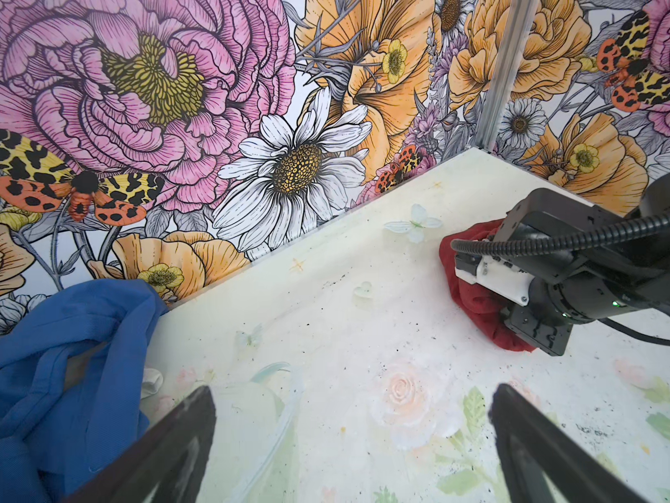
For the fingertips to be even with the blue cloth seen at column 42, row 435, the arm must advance 13 centimetres.
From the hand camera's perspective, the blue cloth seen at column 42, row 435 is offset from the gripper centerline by 22 centimetres down.
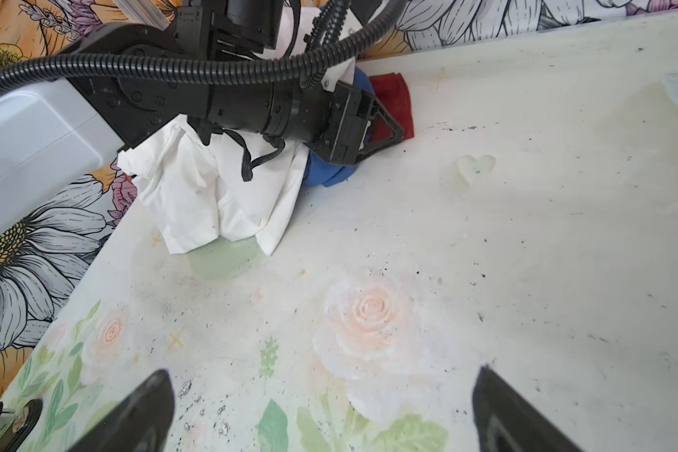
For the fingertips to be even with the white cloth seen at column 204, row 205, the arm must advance 29 centimetres.
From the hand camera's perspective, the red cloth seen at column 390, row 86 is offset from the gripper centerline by 2 centimetres up.
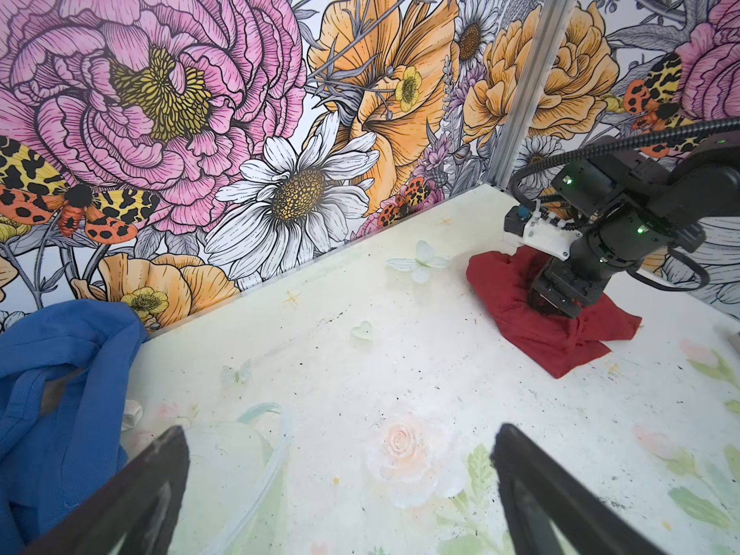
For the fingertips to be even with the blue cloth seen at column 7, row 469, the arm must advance 13 centimetres.
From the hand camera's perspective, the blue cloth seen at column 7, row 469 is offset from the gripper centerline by 21 centimetres down.
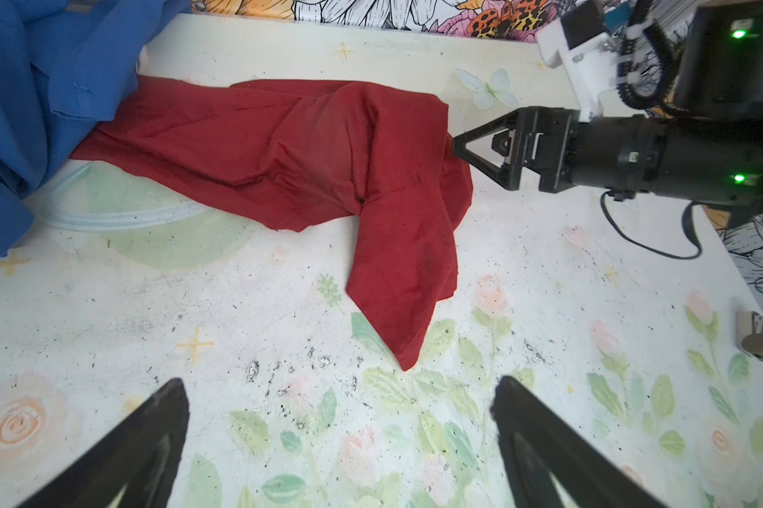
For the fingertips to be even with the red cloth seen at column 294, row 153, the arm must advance 29 centimetres.
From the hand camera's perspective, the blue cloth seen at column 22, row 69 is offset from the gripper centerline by 8 centimetres up.
